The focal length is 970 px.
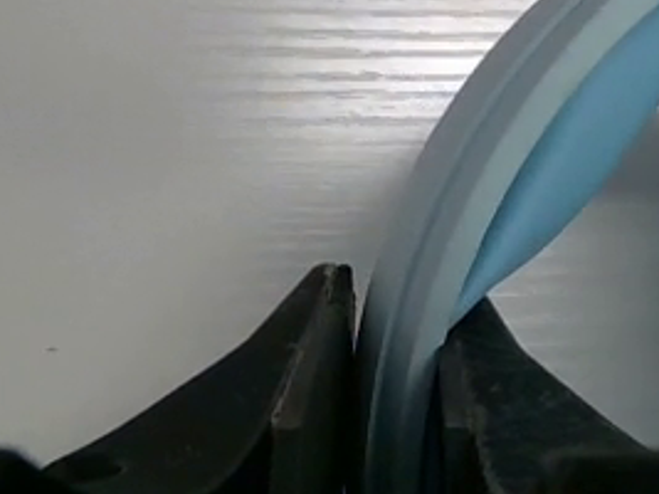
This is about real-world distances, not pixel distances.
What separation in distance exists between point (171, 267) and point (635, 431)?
0.104 meters

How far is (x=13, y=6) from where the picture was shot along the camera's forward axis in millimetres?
198

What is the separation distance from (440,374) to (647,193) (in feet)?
0.413

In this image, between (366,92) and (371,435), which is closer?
(371,435)

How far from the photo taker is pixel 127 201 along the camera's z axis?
0.197 meters

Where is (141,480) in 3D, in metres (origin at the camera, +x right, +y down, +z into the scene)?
(-0.013, 0.017, 0.073)

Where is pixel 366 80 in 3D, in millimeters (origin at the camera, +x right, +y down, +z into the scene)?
(8, -36, 205)

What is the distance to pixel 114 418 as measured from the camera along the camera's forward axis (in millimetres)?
194

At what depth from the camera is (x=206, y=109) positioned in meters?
0.201

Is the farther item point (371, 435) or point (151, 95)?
point (151, 95)

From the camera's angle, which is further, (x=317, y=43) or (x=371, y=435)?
(x=317, y=43)

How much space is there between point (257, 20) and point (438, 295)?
0.345 ft

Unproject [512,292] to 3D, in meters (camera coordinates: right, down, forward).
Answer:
(0.039, 0.010, 0.205)

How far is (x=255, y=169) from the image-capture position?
201 millimetres

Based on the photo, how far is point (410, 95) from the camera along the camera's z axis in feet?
0.676

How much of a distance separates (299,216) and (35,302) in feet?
0.176

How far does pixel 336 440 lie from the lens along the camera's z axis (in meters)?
0.114

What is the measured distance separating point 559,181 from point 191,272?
9.5cm

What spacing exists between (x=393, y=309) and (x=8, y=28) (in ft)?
0.386

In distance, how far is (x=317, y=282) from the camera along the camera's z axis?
5.36 inches

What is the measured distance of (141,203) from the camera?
0.649 ft
